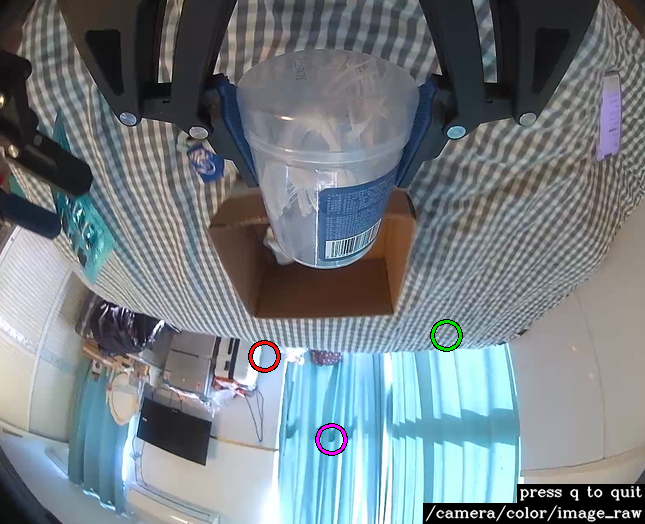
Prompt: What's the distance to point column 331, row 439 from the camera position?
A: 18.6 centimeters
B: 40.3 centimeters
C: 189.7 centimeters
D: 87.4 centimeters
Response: C: 189.7 centimeters

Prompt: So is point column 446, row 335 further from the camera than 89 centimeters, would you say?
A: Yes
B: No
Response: B: No

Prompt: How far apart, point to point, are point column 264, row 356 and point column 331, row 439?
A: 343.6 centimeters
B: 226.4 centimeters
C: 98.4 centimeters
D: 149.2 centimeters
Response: C: 98.4 centimeters

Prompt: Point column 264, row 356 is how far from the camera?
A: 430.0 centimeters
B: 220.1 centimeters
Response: B: 220.1 centimeters

